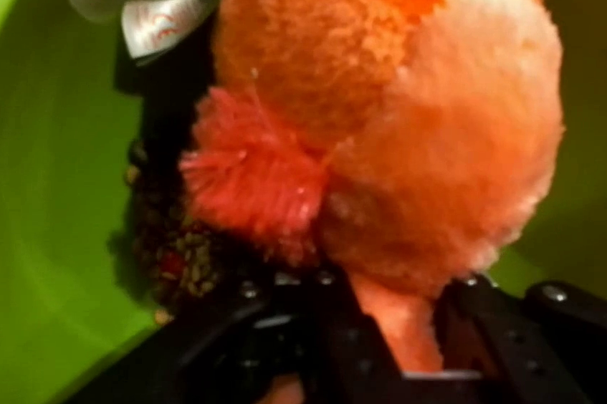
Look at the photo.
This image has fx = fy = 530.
Q: How wide does the pink tuft measure? Measure in cm.
A: 3.2 cm
Q: Which is closest to the camera between the plush toy and the white tag?
A: the plush toy
Q: I'd like the distance from the camera to the pink tuft. Measure in cm.
A: 12.0 cm
